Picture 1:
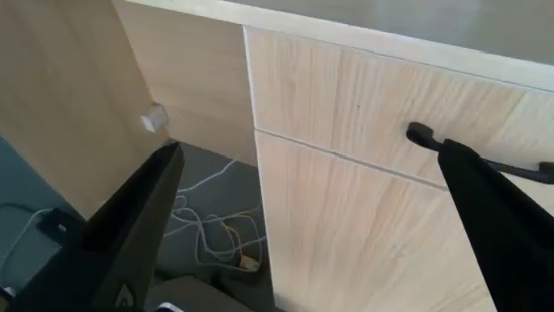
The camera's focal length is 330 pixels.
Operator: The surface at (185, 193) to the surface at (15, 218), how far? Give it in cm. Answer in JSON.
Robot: {"result_cm": 59.0}
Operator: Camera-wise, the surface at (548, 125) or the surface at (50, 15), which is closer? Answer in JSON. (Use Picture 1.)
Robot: {"result": "surface at (548, 125)"}
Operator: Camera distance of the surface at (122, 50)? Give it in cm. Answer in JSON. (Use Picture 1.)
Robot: {"result_cm": 113.7}
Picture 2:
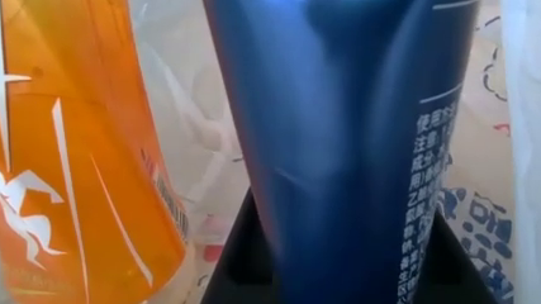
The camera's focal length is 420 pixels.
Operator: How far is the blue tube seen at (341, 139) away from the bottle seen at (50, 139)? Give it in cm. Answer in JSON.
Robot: {"result_cm": 9.9}
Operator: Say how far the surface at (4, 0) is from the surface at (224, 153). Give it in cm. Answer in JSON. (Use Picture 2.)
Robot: {"result_cm": 16.4}
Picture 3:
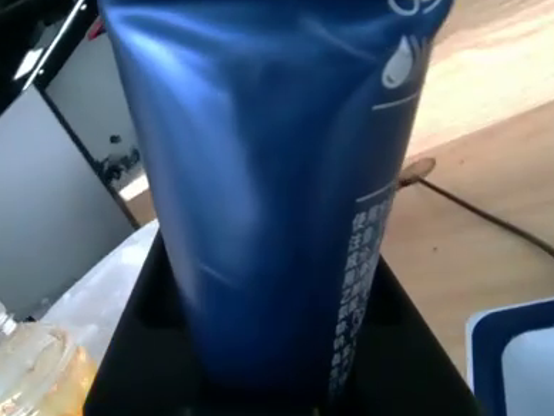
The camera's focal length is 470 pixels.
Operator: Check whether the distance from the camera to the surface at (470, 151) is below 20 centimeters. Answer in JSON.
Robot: {"result": false}
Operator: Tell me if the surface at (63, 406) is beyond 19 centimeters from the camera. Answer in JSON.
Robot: {"result": true}
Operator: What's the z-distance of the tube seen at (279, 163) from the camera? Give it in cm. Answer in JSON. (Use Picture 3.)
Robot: {"result_cm": 4.8}
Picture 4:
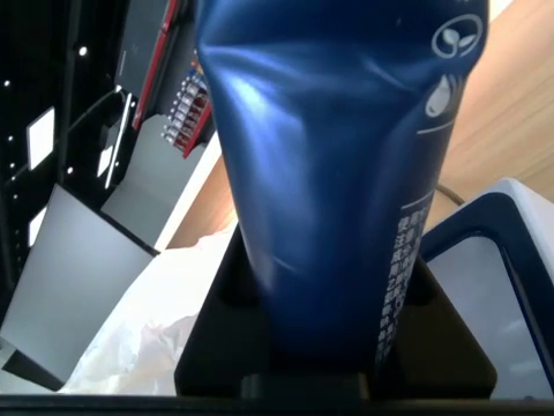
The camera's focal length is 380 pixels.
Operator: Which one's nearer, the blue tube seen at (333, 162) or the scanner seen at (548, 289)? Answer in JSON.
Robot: {"result": "blue tube"}
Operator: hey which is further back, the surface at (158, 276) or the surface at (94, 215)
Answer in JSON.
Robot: {"result": "surface at (94, 215)"}
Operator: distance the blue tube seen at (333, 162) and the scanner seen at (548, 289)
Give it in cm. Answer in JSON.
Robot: {"result_cm": 10.0}
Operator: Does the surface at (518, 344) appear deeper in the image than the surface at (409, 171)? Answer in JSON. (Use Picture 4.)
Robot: {"result": true}
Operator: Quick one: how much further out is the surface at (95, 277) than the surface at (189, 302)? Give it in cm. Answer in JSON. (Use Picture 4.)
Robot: {"result_cm": 34.3}
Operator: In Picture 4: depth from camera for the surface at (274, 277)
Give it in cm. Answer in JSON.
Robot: {"result_cm": 6.4}
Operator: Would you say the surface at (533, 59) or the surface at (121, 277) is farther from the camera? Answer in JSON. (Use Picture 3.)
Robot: {"result": "surface at (533, 59)"}
